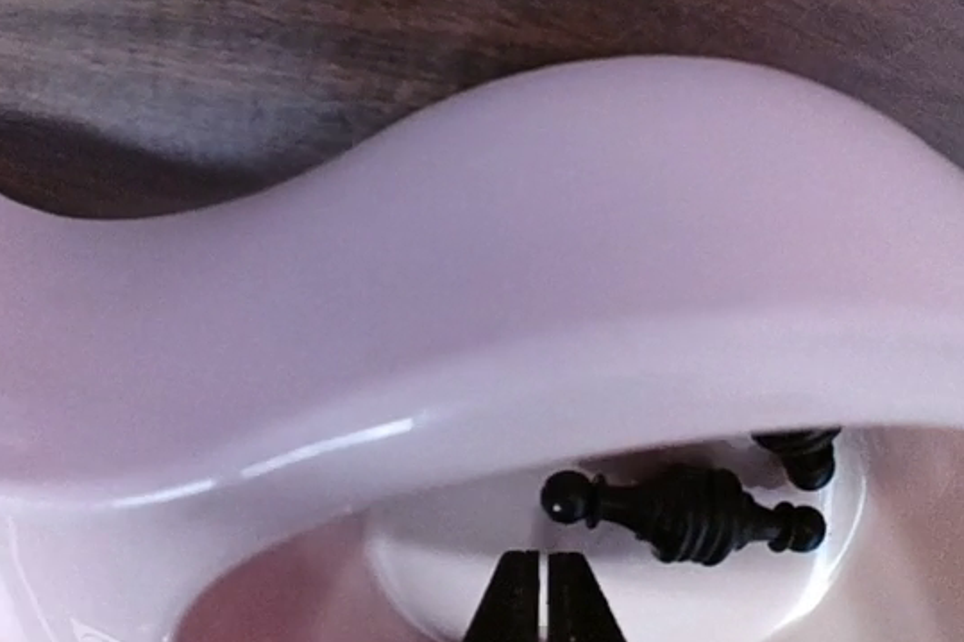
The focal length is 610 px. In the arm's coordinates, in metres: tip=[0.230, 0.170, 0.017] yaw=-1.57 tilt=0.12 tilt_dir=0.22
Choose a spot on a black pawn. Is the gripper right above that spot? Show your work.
Black pawn: pixel (803, 453)
Where the gripper would land: (544, 559)
Gap right in the picture ~ 0.040 m
Gap up in the picture ~ 0.025 m
Picture right, in the arm's axes = (cos(yaw), sin(yaw)) = (cos(-1.57), sin(-1.57)) = (0.001, -1.000)
Picture up, in the arm's axes = (-sin(yaw), cos(yaw)) = (1.000, 0.001)
Move = gap right * picture right + gap up * picture up = 0.040 * (0.001, -1.000) + 0.025 * (1.000, 0.001) = (0.025, -0.040) m
New position = tip + move = (0.230, 0.170) + (0.025, -0.040) = (0.255, 0.130) m
Distance to move = sqrt(0.025**2 + (-0.040)**2) = 0.047 m
Lined up (within 0.02 m)? 0.047 >= 0.02, so no
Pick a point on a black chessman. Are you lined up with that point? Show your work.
Black chessman: pixel (696, 515)
Where the gripper would land: (544, 559)
Gap right in the picture ~ 0.022 m
Gap up in the picture ~ 0.018 m
Picture right, in the arm's axes = (cos(yaw), sin(yaw)) = (cos(-1.57), sin(-1.57)) = (0.001, -1.000)
Picture up, in the arm's axes = (-sin(yaw), cos(yaw)) = (1.000, 0.001)
Move = gap right * picture right + gap up * picture up = 0.022 * (0.001, -1.000) + 0.018 * (1.000, 0.001) = (0.018, -0.022) m
New position = tip + move = (0.230, 0.170) + (0.018, -0.022) = (0.248, 0.148) m
Distance to move = sqrt(0.018**2 + (-0.022)**2) = 0.028 m
Lined up (within 0.02 m)? 0.028 >= 0.02, so no
